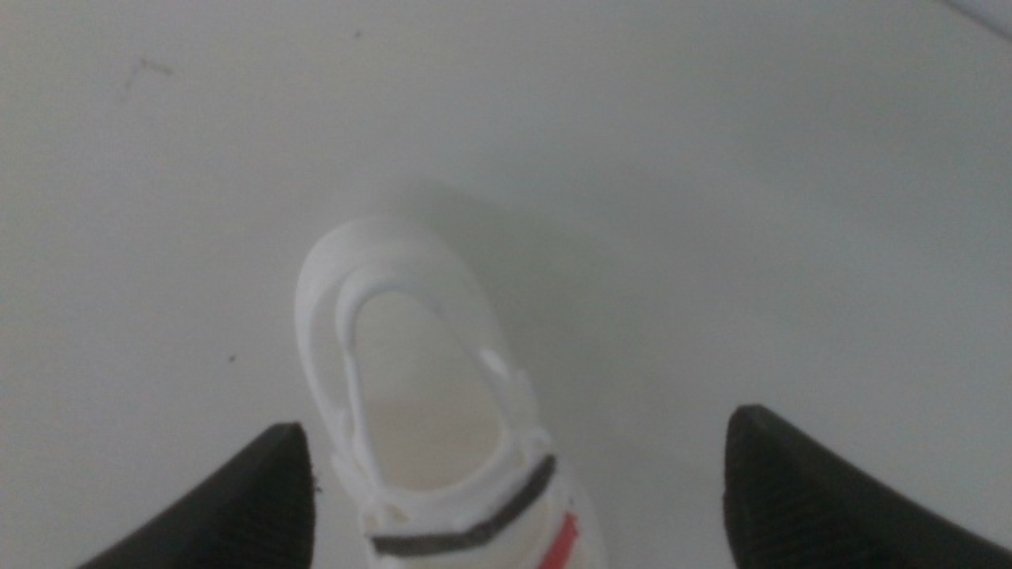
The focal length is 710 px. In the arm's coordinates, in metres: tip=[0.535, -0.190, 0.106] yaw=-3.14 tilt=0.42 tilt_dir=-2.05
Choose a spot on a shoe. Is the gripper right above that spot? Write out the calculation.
Shoe: pixel (427, 413)
Where the gripper would land: (470, 392)
Offset right in the image ≈ -0.012 m
Offset up in the image ≈ -0.005 m
Image right, in the arm's axes = (cos(yaw), sin(yaw)) = (cos(-3.14), sin(-3.14)) = (-1.000, -0.002)
Image up, in the arm's axes = (-sin(yaw), cos(yaw)) = (0.002, -1.000)
Move = offset right × image right + offset up × image up = -0.012 × (-1.000, -0.002) + (-0.005) × (0.002, -1.000) = (0.012, 0.005) m
Target = tip + move = (0.535, -0.190) + (0.012, 0.005) = (0.547, -0.185) m
Length of the move = √(0.012² + 0.005²) = 0.013 m
Lined up (within 0.02 m)? 0.013 < 0.02, so yes
